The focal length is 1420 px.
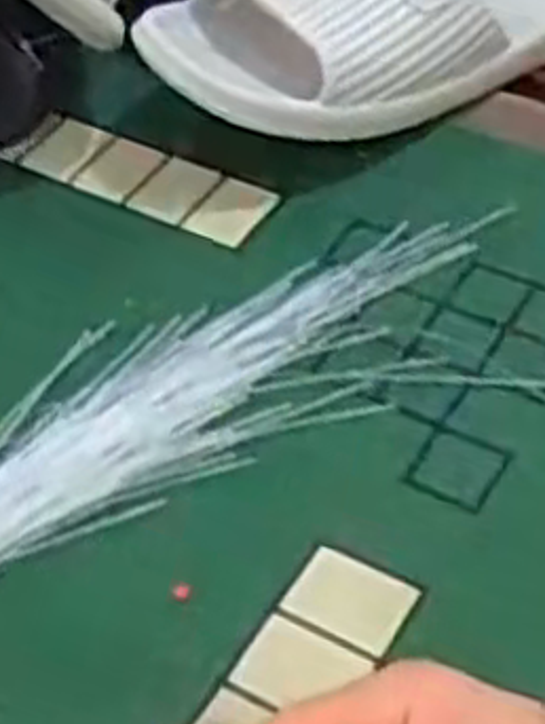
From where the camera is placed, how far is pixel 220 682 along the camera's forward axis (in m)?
0.482

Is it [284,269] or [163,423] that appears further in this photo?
[284,269]

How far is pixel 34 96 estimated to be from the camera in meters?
0.705

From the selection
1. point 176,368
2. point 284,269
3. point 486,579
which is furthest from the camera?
point 284,269

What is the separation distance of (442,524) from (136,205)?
22.0 centimetres

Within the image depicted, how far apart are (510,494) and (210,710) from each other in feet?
0.436

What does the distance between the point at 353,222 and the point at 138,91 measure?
14.3 centimetres

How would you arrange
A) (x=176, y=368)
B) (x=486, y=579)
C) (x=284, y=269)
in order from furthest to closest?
(x=284, y=269)
(x=176, y=368)
(x=486, y=579)

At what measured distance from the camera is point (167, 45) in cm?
63.7

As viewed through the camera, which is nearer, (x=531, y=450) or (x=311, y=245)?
(x=531, y=450)

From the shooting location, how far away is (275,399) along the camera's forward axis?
0.555m

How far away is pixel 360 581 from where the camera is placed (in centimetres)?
50.5

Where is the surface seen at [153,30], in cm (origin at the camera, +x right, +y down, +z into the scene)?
(-5.5, -15.2, 64.2)

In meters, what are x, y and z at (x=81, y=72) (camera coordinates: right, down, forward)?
(-0.096, -0.145, 0.704)

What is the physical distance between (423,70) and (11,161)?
20.1cm

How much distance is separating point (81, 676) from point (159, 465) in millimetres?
81

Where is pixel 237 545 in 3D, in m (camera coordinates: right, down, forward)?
(-0.012, 0.064, 0.514)

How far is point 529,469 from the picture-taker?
52.8 cm

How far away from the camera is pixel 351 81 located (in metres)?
0.631

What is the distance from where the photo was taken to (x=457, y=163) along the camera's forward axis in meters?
0.646

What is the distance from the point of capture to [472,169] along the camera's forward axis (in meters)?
0.647

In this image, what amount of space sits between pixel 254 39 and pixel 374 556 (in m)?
0.260
